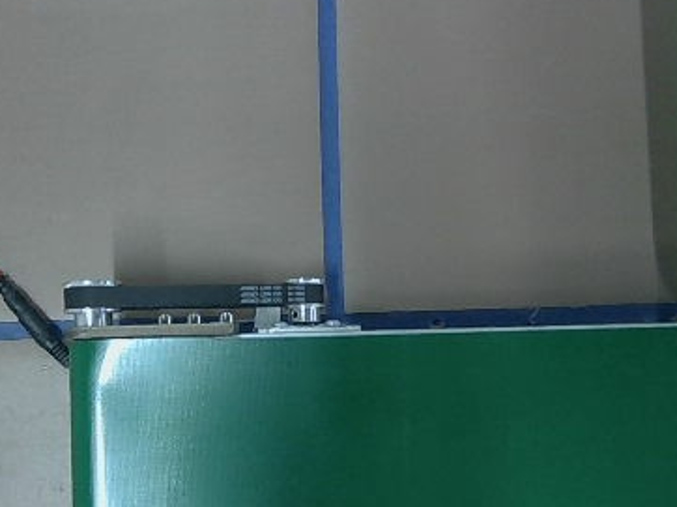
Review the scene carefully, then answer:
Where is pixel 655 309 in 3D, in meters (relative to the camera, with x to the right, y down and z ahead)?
(0.168, 0.031, 0.478)

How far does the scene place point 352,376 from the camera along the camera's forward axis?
393mm

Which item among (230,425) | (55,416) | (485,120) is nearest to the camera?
(230,425)

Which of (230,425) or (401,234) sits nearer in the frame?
(230,425)

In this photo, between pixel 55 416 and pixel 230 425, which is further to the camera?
pixel 55 416

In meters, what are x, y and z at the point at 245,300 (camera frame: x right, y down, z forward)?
(-0.044, 0.022, 0.413)

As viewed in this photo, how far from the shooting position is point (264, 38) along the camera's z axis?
481mm

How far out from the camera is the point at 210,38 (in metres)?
0.479

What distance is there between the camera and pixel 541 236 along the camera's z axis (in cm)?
47.9

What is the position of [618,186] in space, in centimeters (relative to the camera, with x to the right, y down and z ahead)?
(14.9, -3.5, 48.4)

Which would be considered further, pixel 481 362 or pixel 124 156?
pixel 124 156

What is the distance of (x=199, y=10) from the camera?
0.480 metres

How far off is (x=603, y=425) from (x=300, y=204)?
0.622ft

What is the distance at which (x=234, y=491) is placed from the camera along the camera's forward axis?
383 millimetres

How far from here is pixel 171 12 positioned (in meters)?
0.479

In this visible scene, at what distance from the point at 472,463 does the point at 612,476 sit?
63mm

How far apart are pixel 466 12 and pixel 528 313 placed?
0.166m

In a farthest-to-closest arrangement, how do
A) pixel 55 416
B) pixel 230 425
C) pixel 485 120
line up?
pixel 485 120
pixel 55 416
pixel 230 425

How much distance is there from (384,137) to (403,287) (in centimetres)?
8.1

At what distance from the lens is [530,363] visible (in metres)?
0.399

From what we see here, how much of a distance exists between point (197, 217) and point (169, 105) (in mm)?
63

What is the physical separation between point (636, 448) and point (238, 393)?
181 mm

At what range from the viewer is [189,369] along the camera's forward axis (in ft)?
1.272
